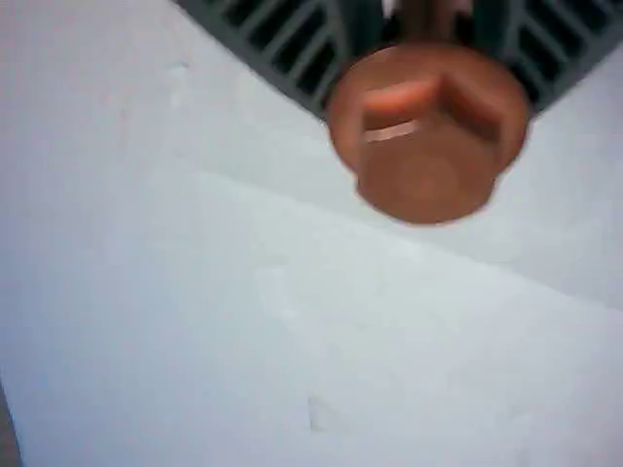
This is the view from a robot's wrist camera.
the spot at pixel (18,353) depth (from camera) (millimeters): 221
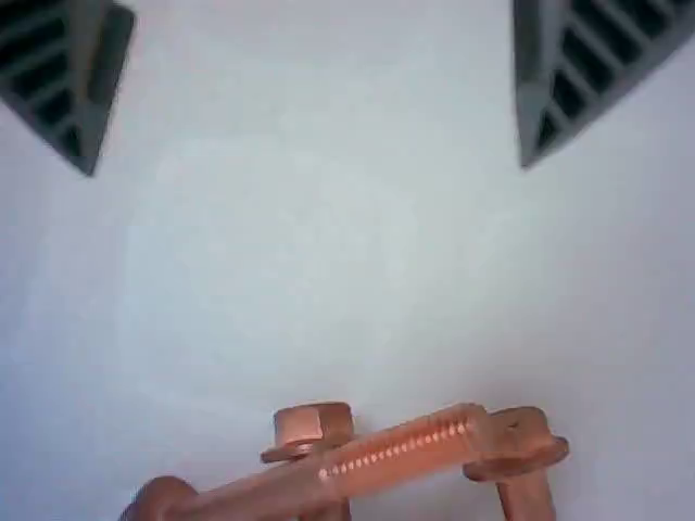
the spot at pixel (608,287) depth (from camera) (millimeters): 209
